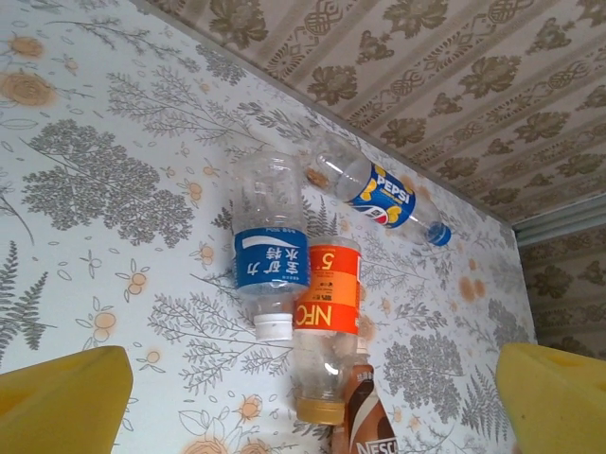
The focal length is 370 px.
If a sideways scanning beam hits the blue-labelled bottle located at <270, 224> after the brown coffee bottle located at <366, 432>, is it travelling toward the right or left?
left
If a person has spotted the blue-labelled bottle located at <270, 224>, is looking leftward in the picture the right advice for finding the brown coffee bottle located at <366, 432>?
no
